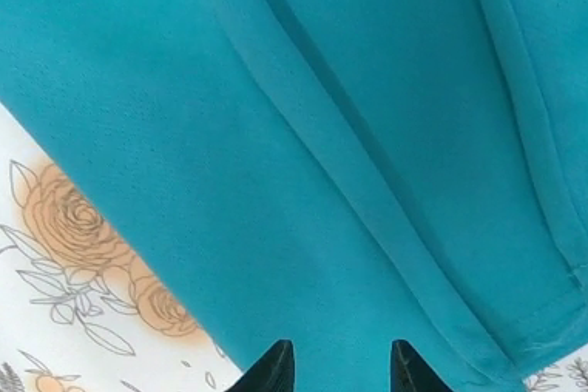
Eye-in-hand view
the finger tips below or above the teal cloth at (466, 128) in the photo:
below
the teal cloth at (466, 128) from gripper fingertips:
79 mm
